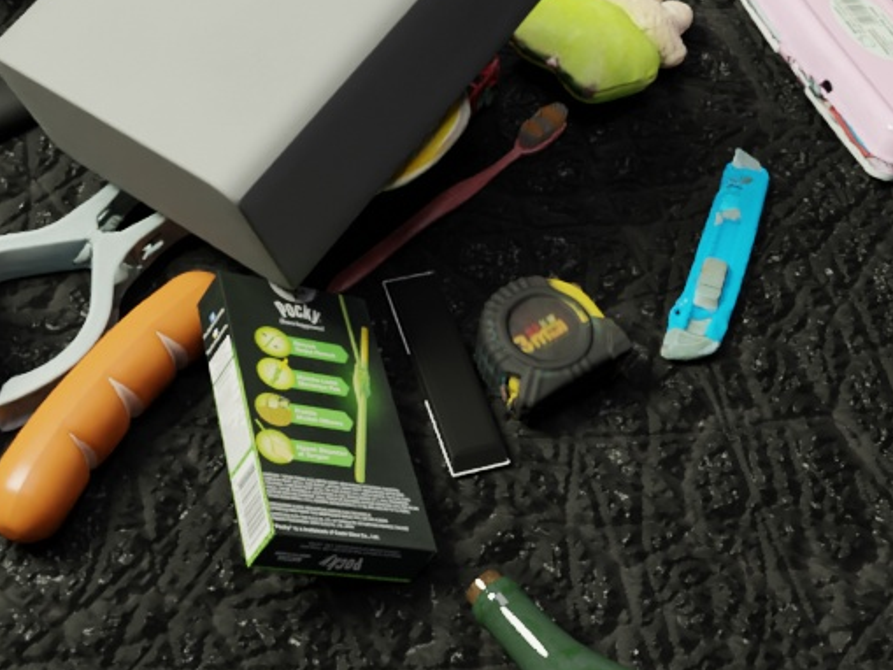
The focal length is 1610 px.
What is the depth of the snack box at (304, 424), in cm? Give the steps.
Opposite edges: (269, 283), (326, 575)
Real size ≈ 13.6 cm
Size in pixels = √((326 − 269)² + (575 − 283)²) = 298 px
Depth = focal length × real size / size in pixels = 1610 × 13.6 / 298 = 73.5 cm
